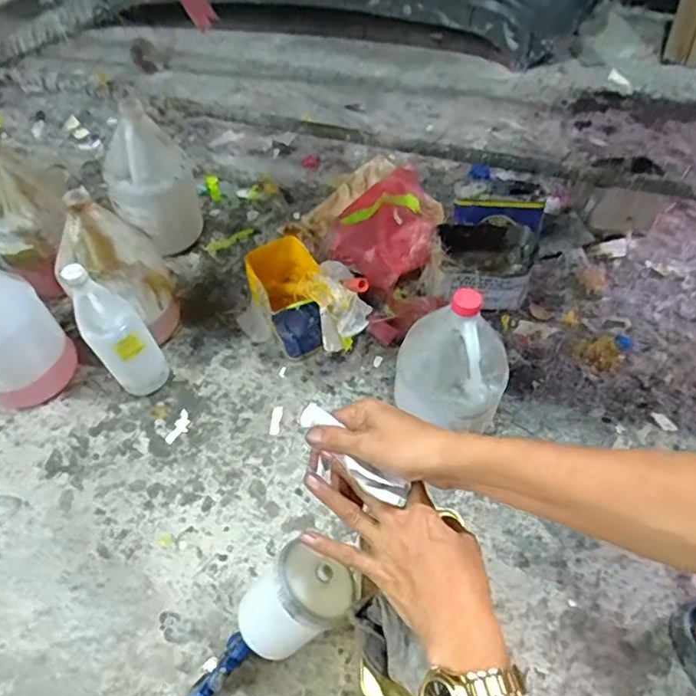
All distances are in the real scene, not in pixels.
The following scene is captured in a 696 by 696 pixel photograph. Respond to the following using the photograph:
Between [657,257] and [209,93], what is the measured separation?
3.725 ft

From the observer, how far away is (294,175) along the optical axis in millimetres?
1245

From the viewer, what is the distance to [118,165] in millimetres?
951

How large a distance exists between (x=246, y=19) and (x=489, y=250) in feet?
3.783

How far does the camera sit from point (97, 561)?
30.39 inches

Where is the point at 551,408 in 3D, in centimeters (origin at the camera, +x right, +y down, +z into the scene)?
(33.1, 9.9, 89.5)

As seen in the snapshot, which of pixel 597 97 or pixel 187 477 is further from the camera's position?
pixel 597 97

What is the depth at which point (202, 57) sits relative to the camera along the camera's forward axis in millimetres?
1539

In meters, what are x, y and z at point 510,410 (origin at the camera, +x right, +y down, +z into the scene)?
(0.263, 0.101, 0.895)

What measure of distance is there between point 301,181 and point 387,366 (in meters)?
0.517

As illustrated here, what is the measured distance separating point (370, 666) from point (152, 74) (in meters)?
1.545

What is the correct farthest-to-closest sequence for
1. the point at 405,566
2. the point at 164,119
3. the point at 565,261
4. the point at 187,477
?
the point at 164,119
the point at 565,261
the point at 187,477
the point at 405,566

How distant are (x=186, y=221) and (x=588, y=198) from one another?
0.784 metres

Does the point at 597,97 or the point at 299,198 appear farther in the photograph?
the point at 597,97

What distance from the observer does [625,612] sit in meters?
0.722

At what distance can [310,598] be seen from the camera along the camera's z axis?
573 mm

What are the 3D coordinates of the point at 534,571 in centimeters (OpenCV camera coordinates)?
(25.6, 30.6, 75.7)

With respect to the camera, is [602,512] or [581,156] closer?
[602,512]

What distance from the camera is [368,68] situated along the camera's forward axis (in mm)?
1504

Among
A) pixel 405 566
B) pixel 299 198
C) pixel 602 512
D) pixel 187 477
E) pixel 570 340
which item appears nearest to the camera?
pixel 602 512

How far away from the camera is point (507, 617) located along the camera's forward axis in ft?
2.372

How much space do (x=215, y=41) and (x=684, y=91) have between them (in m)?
1.263

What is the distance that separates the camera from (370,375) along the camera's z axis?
94.3 cm
